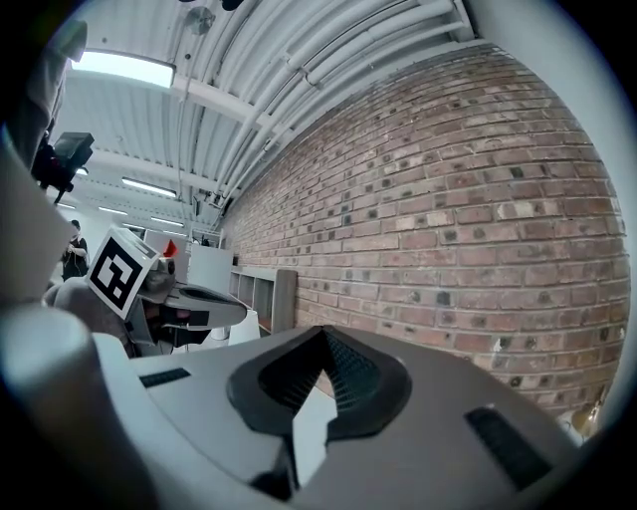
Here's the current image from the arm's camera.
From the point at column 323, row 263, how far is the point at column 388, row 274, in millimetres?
Roughly 305 mm
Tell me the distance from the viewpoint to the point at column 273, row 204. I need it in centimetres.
Roughly 121.5 cm
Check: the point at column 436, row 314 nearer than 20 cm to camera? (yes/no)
No
